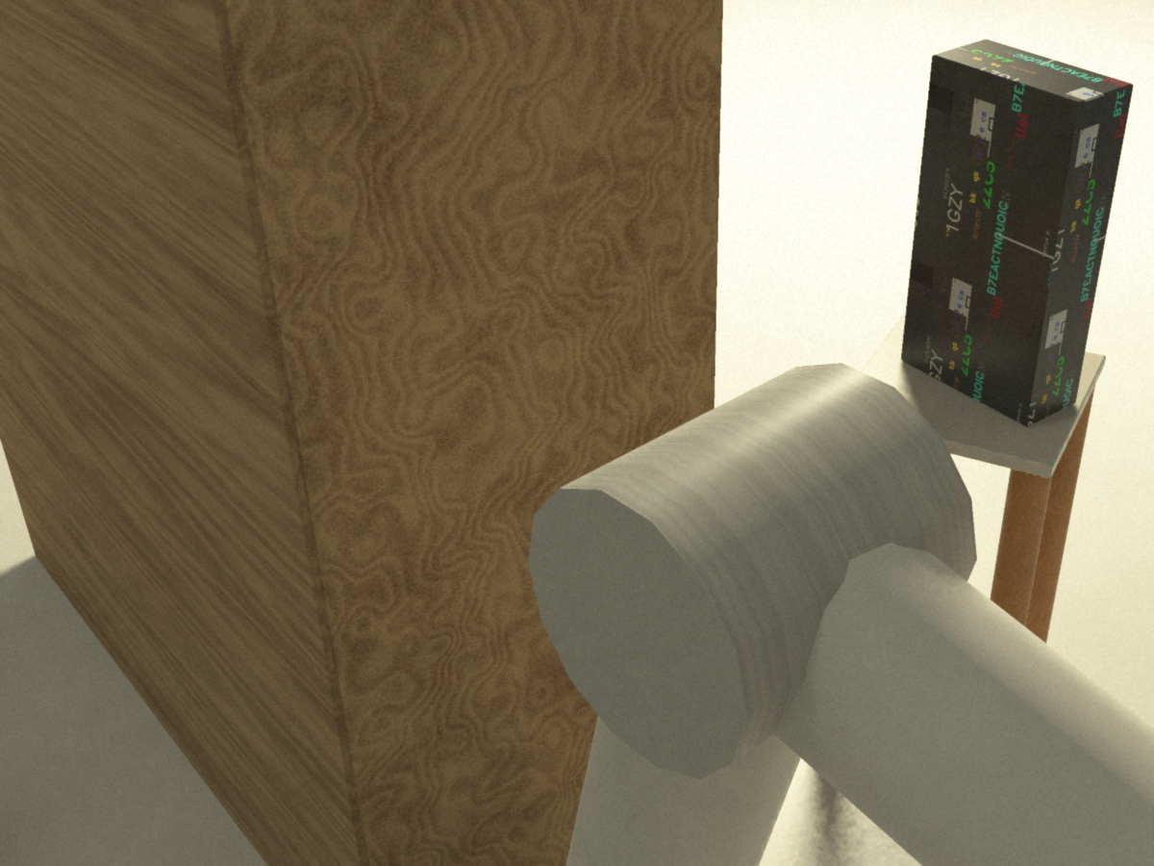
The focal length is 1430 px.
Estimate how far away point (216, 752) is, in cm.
82.9
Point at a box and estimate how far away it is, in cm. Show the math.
Position in the image: (1011, 224)
Edge pixels: (973, 398), (1036, 54)
Span in the image = √((1036 − 973)² + (398 − 54)²) = 350 px
Real span ≈ 18.1 cm
Distance = focal length × real span / span in the image = 1430 × 18.1 / 350 = 74.0 cm
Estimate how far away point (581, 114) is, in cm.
56.0
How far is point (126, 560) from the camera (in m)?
0.84
